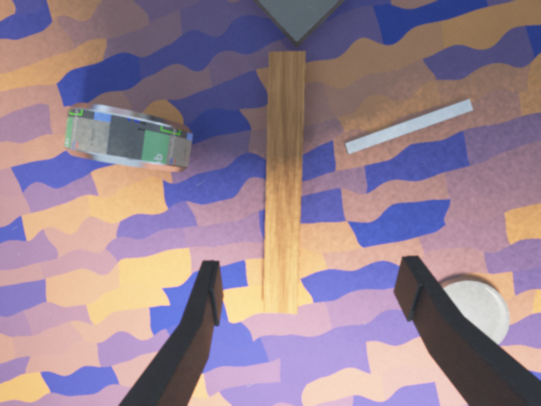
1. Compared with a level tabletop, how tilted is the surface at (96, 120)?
roughly 1 deg
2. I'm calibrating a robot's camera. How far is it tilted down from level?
roughly 82 deg
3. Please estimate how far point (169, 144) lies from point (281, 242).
roughly 11.5 cm
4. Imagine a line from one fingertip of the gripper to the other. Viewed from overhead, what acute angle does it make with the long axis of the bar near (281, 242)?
roughly 87 deg
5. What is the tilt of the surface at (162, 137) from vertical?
roughly 34 deg
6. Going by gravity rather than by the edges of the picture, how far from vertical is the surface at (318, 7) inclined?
roughly 90 deg
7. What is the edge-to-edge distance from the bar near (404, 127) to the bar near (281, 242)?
roughly 3.4 cm
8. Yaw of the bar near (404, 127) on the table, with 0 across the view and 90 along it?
roughly 19 deg
